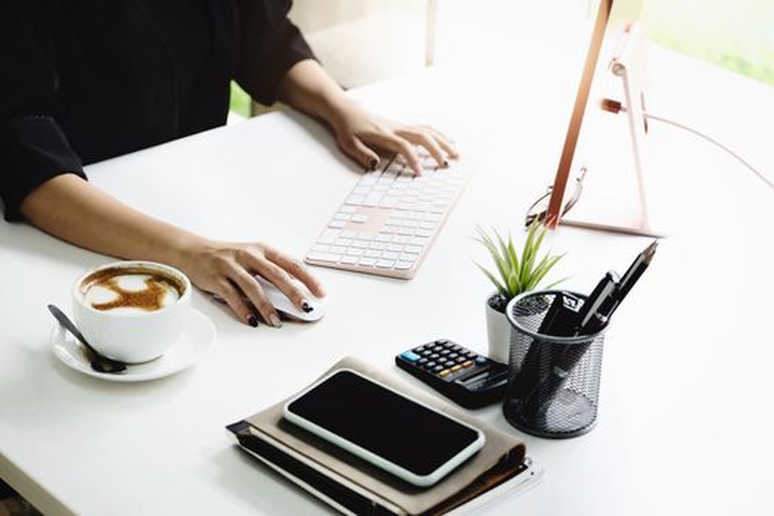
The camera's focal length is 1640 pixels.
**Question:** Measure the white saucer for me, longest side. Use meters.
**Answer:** 0.13

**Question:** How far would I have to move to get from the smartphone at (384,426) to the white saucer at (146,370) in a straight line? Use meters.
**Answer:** 0.24

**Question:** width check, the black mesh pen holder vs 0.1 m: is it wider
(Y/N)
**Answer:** N

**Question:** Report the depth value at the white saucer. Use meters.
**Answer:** 1.39

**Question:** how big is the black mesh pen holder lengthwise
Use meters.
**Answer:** 0.12

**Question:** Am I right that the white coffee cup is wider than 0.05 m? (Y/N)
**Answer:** Y

